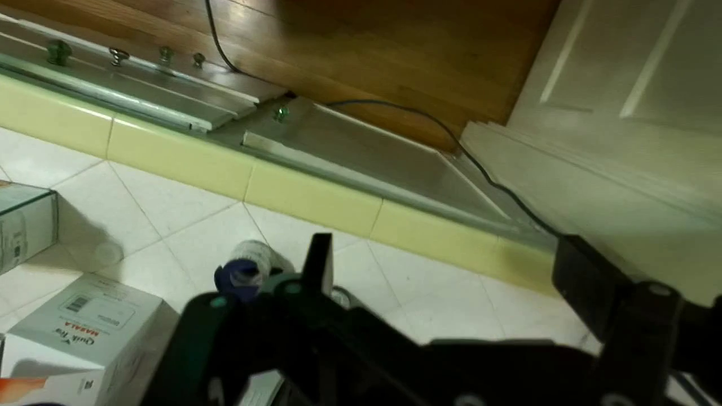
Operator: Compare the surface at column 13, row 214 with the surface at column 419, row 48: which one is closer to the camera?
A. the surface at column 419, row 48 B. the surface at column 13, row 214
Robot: B. the surface at column 13, row 214
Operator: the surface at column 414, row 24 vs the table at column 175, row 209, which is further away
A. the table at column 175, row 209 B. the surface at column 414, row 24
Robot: B. the surface at column 414, row 24
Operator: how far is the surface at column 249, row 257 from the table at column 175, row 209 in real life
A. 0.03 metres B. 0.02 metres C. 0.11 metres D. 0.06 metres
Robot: C. 0.11 metres
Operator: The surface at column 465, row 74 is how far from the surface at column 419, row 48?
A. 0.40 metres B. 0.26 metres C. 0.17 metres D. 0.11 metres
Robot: C. 0.17 metres
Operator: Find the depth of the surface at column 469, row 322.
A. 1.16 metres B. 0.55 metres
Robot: B. 0.55 metres
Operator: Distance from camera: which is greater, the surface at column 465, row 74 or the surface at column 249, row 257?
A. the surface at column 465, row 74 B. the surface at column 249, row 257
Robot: A. the surface at column 465, row 74
